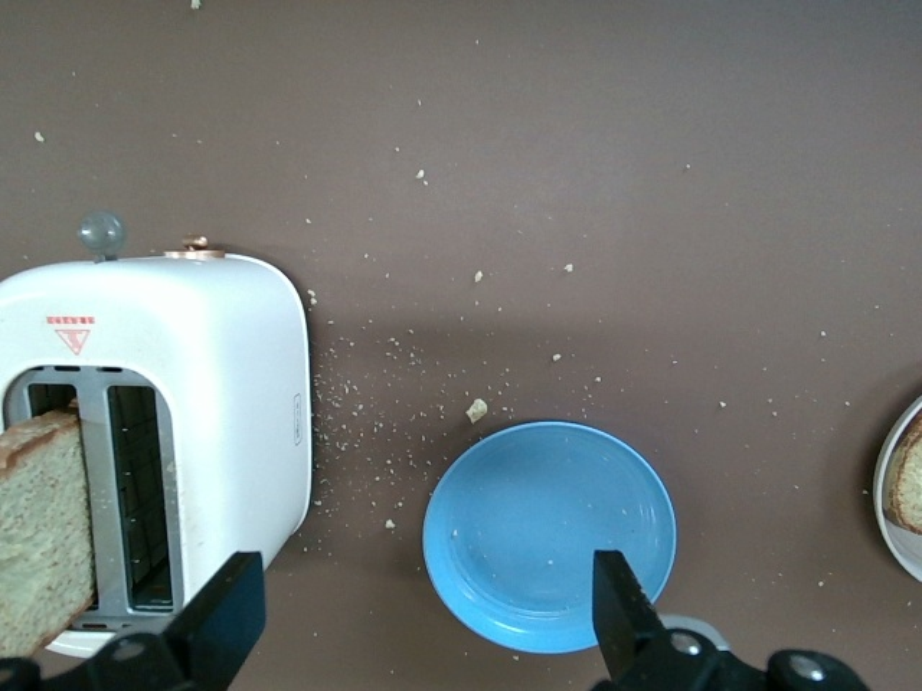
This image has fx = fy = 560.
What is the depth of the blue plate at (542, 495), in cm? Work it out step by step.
Real size ≈ 19.6 cm
Edge pixels: (449, 609), (644, 461)
Size in pixels = √((644 - 449)² + (609 - 461)²) = 245 px
Depth = focal length · real size / size in pixels = 560 · 19.6 / 245 = 44.8 cm
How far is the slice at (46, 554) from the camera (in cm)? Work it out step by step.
Real size ≈ 11.3 cm
Edge pixels: (46, 413), (46, 642)
Size in pixels = 642 - 413 = 229 px
Depth = focal length · real size / size in pixels = 560 · 11.3 / 229 = 27.6 cm
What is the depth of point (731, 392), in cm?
43.4
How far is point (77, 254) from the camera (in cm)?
42.7
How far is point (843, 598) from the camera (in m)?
0.463
